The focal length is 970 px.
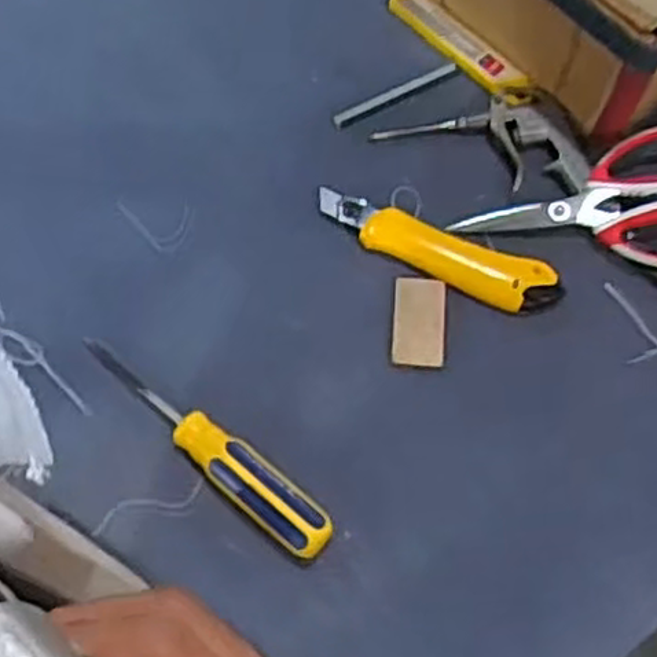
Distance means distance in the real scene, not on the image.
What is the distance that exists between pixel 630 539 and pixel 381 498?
0.573 feet

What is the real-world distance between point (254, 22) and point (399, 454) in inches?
13.75

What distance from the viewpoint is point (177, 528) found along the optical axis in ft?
1.981

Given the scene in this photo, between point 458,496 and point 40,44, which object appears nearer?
point 458,496

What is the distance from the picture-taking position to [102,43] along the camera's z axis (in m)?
0.744

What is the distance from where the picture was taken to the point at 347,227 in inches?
26.29

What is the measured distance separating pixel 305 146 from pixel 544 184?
6.89 inches

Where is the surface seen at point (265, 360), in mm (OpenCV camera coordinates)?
(-41, 21, 638)

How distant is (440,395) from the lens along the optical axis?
2.158 feet

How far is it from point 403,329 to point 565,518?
0.575 ft

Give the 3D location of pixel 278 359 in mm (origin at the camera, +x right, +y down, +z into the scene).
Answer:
(-33, 20, 637)

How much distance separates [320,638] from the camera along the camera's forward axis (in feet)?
1.946

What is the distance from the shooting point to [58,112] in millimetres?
719

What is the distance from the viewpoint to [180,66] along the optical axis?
0.732 metres

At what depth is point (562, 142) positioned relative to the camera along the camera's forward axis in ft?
2.281

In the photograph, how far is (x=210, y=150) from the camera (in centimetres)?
69.9

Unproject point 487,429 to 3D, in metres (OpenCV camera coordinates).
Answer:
(0.109, 0.069, 0.668)

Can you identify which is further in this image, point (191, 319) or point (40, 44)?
point (40, 44)

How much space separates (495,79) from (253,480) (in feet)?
1.135

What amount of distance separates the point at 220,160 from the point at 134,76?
107mm
